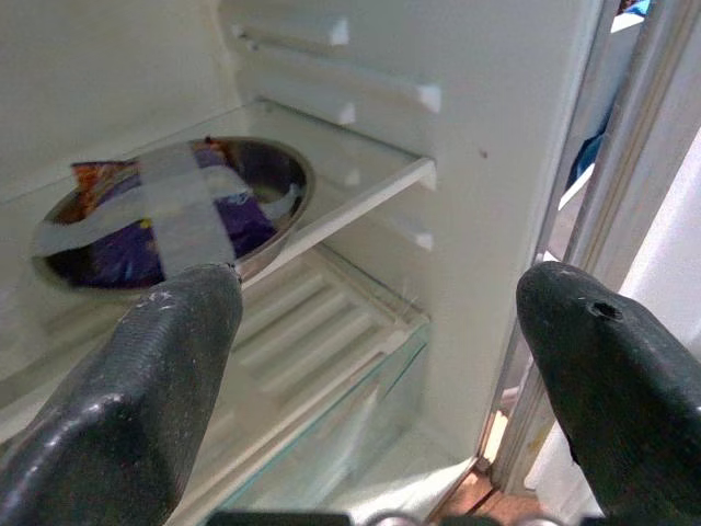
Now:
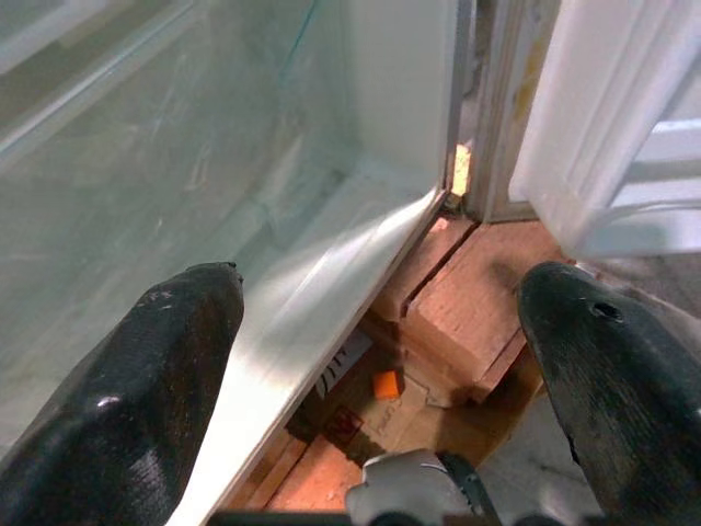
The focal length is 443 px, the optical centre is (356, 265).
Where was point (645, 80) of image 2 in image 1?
[587, 494]
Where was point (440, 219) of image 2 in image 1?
[471, 475]
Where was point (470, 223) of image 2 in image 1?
[494, 487]
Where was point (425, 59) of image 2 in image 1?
[471, 396]
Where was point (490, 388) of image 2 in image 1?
out of view
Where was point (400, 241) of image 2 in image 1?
[437, 497]
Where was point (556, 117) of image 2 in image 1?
[549, 464]
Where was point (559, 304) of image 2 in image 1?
on the gripper
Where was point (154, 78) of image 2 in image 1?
[319, 423]
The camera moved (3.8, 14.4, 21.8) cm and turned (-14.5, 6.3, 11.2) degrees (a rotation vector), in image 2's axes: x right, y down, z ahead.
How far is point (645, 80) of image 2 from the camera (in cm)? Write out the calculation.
Same point in image 1: (587, 494)
Lens distortion: small
Without the rotation = (587, 494) rotated by (14.5, -6.3, -11.2) degrees = (538, 322)
Parallax in y = 322 - 80 = 242 px
Pixels from centre = 322 - 265 = 57 px
Depth = (focal length * move down - pixels from centre * move ahead) / parallax = (443 * 14.4 - 57 * 21.8) / 242 = (6379.2 - 1242.6) / 242 = 5136.6 / 242 = 21.2 cm
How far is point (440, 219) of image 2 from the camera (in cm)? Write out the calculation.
Same point in image 1: (471, 475)
Lens distortion: small
Without the rotation = (471, 475) rotated by (14.5, -6.3, -11.2) degrees = (438, 329)
Parallax in y = 329 - 219 = 110 px
Pixels from centre = 329 - 265 = 64 px
Depth = (focal length * move down - pixels from centre * move ahead) / parallax = (443 * 14.4 - 64 * 21.8) / 110 = (6379.2 - 1395.2) / 110 = 4984 / 110 = 45.3 cm
